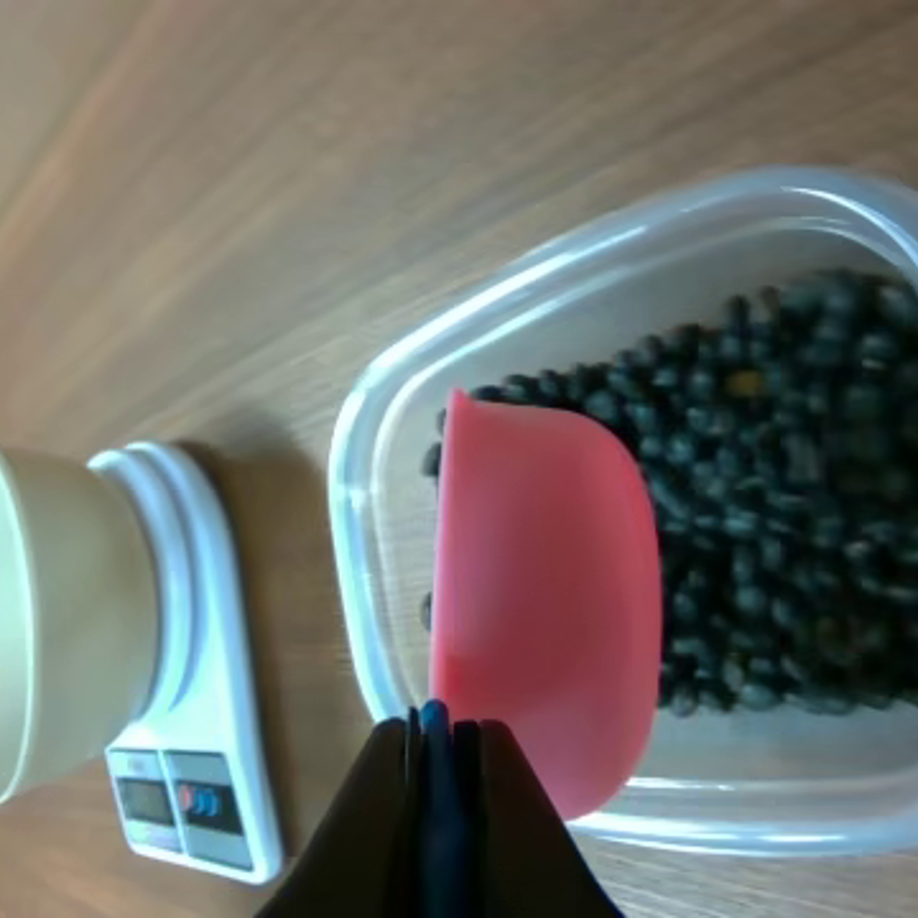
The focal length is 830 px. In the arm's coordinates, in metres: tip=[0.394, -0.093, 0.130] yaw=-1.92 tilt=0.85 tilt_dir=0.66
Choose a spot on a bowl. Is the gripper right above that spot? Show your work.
Bowl: pixel (773, 781)
Spot straight below the gripper: (613, 695)
Error right in the image ~ -0.020 m, after correcting for the viewing angle (in raw pixels, the point is right of the landing spot)
Error up in the image ~ -0.050 m
Image right, in the arm's axes = (cos(yaw), sin(yaw)) = (cos(-1.92), sin(-1.92)) = (-0.342, -0.940)
Image up, in the arm's axes = (-sin(yaw), cos(yaw)) = (0.940, -0.342)
Move = error right * image right + error up * image up = -0.020 * (-0.342, -0.940) + (-0.050) * (0.940, -0.342) = (-0.040, 0.036) m
Target = tip + move = (0.394, -0.093) + (-0.040, 0.036) = (0.354, -0.057) m
Distance to move = sqrt((-0.040)**2 + 0.036**2) = 0.054 m
Lined up (within 0.02 m)? 0.054 >= 0.02, so no
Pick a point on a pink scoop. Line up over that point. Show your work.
Pink scoop: pixel (546, 590)
Spot straight below the gripper: (613, 695)
Error right in the image ~ -0.008 m
Error up in the image ~ 0.015 m
Image right, in the arm's axes = (cos(yaw), sin(yaw)) = (cos(-1.92), sin(-1.92)) = (-0.342, -0.940)
Image up, in the arm's axes = (-sin(yaw), cos(yaw)) = (0.940, -0.342)
Move = error right * image right + error up * image up = -0.008 * (-0.342, -0.940) + 0.015 * (0.940, -0.342) = (0.017, 0.002) m
Target = tip + move = (0.394, -0.093) + (0.017, 0.002) = (0.411, -0.091) m
Distance to move = sqrt(0.017**2 + 0.002**2) = 0.017 m
Lined up already (within 0.02 m)? 0.017 < 0.02, so yes
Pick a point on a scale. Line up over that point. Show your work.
Scale: pixel (184, 756)
Spot straight below the gripper: (613, 695)
Error right in the image ~ -0.308 m
Error up in the image ~ -0.118 m
Image right, in the arm's axes = (cos(yaw), sin(yaw)) = (cos(-1.92), sin(-1.92)) = (-0.342, -0.940)
Image up, in the arm's axes = (-sin(yaw), cos(yaw)) = (0.940, -0.342)
Move = error right * image right + error up * image up = -0.308 * (-0.342, -0.940) + (-0.118) * (0.940, -0.342) = (-0.006, 0.330) m
Target = tip + move = (0.394, -0.093) + (-0.006, 0.330) = (0.388, 0.237) m
Distance to move = sqrt((-0.006)**2 + 0.330**2) = 0.330 m
Lined up already (within 0.02 m)? 0.330 >= 0.02, so no
